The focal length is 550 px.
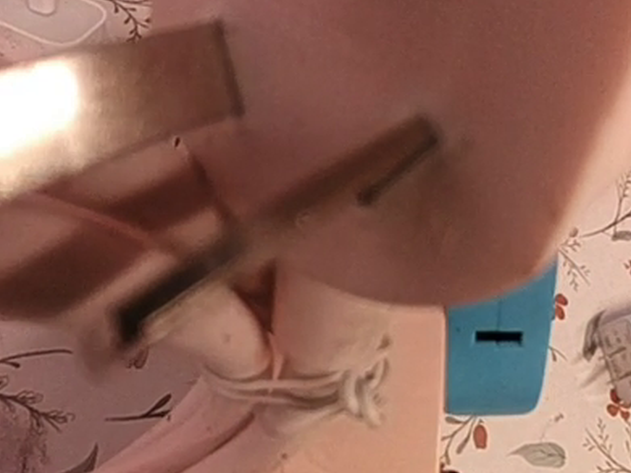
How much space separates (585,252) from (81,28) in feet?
0.841

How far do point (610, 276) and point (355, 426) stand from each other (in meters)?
0.248

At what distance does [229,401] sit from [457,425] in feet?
0.544

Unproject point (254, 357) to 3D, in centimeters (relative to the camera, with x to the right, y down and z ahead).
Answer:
(-0.8, 1.5, 6.9)

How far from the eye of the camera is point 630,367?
0.228m

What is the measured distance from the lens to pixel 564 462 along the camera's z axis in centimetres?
21.6

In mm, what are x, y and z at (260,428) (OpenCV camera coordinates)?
(-8, 26, 72)

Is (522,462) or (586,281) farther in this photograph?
(586,281)

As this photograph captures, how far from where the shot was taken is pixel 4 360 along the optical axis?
6.94 inches

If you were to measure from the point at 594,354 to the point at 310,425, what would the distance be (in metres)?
0.222

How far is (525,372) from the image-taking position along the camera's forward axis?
0.276 ft

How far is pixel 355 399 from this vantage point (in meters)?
0.074

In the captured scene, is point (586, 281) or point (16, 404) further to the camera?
point (586, 281)

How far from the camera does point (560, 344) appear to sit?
0.241 meters

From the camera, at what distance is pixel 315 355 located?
0.070m

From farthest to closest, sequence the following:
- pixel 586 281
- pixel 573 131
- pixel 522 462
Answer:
pixel 586 281
pixel 522 462
pixel 573 131

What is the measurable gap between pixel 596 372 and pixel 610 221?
9.2cm

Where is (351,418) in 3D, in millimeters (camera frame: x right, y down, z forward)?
(5, 25, 73)

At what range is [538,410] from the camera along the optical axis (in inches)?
8.81

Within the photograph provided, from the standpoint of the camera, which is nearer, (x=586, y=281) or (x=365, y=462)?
(x=365, y=462)

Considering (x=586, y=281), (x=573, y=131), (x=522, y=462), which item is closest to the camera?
(x=573, y=131)

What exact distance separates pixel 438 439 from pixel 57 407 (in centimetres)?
15.4

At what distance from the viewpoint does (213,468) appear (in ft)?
0.240
